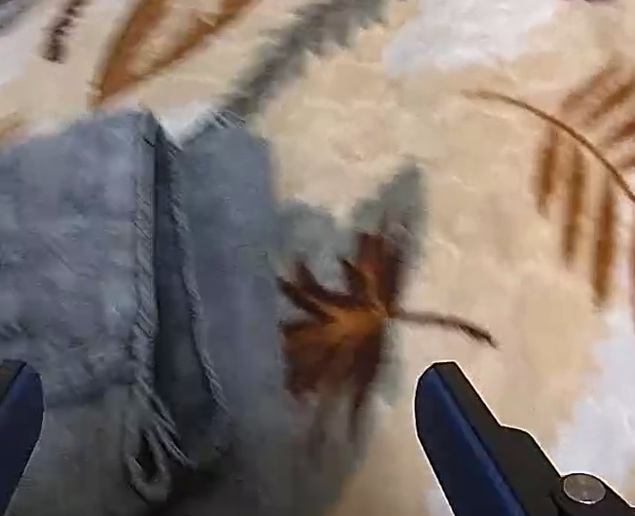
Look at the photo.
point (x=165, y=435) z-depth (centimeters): 17.6
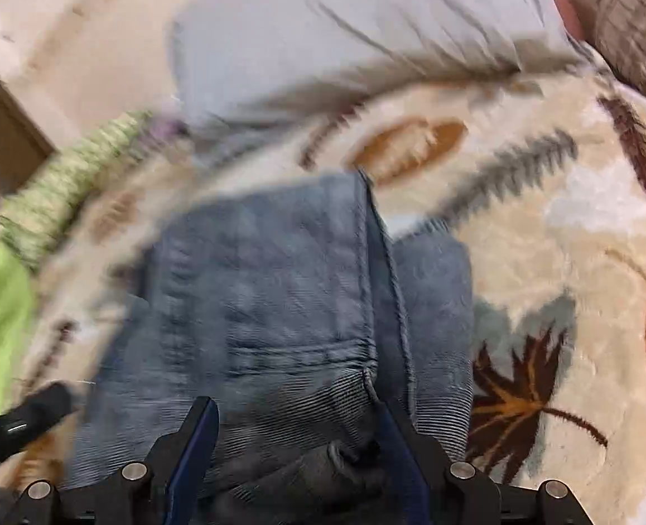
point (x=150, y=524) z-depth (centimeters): 5.0
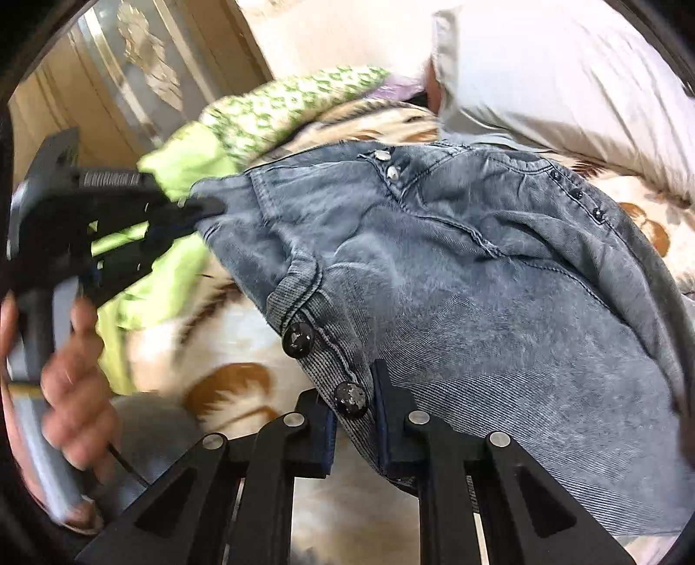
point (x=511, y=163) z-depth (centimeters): 18.7
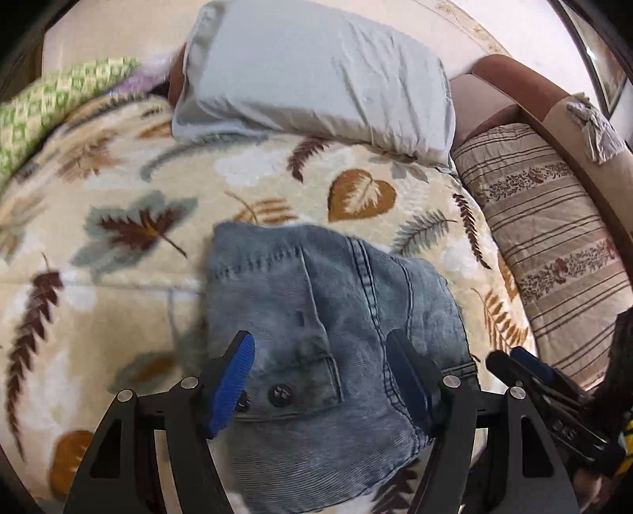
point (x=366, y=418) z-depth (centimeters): 13.8
